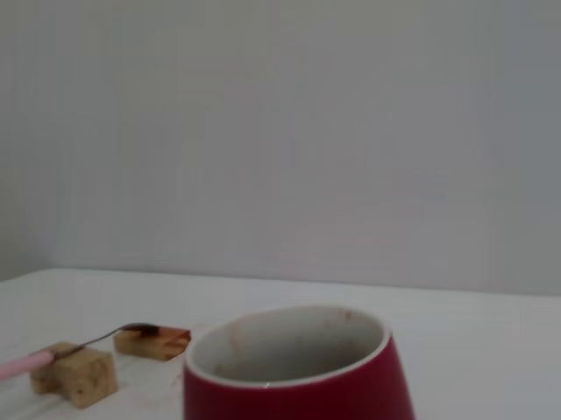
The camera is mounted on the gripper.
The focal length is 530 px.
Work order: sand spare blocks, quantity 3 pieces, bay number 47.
1. please estimate depth for the spoon located at column 32, row 361
35.0 cm
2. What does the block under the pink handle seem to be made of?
It seems to be made of wood.
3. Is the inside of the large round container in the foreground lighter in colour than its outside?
Yes, the inside is lighter than the outside.
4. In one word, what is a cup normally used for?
Drinking
5. Can you estimate how far point column 16, row 113 is from the spoon located at column 32, row 361?
47.4 cm
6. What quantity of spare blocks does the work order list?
3 pieces
